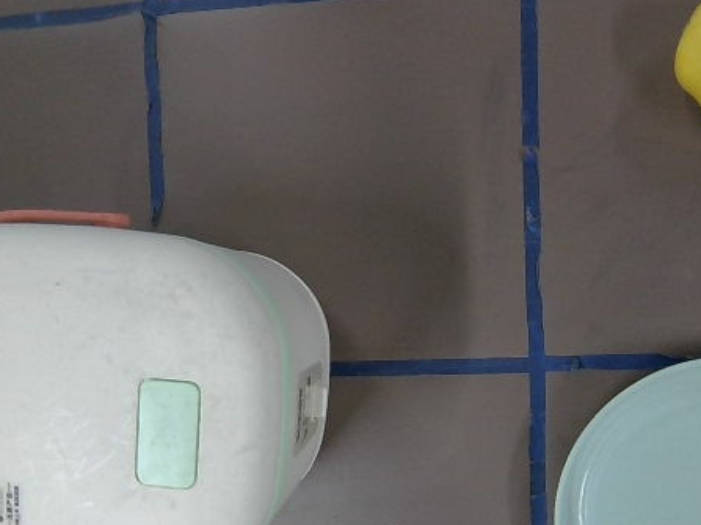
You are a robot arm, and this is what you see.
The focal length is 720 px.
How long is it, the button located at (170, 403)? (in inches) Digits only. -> 1.8
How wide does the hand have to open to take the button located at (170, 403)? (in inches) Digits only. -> 1.0
